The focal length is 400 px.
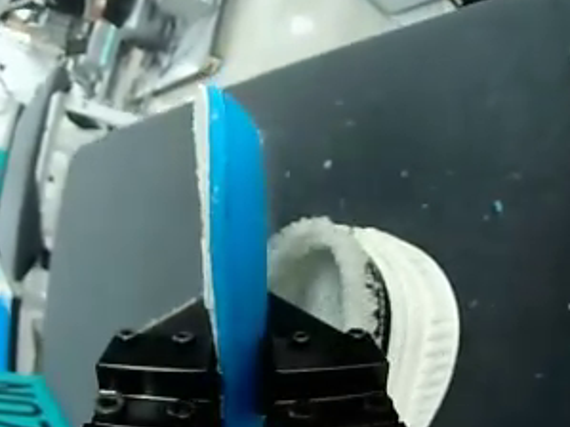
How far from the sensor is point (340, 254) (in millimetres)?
124

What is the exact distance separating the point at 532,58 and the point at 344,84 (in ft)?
0.321

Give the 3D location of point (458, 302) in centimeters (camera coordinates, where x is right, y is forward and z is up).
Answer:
(6.5, 13.9, -3.5)

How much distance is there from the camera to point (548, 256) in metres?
0.117

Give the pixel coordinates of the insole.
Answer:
(229, 239)

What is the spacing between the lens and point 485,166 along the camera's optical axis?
0.455 feet

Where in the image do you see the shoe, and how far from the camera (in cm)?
(391,325), 11.6 cm

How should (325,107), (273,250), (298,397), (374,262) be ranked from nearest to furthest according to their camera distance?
(298,397), (374,262), (273,250), (325,107)

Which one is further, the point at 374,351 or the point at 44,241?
the point at 44,241

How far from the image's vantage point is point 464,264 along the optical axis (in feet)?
0.459

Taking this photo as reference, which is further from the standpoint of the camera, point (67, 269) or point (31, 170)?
point (31, 170)

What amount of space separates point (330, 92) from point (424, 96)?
56 millimetres

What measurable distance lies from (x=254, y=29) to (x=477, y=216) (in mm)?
1662

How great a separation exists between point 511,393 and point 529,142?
0.090m

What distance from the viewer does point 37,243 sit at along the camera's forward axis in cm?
105.7

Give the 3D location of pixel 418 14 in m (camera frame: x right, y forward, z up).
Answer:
(0.348, 0.886, 0.487)

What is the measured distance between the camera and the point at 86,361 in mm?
396

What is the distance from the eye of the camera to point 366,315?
0.373 feet

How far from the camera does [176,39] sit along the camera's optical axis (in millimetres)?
1963
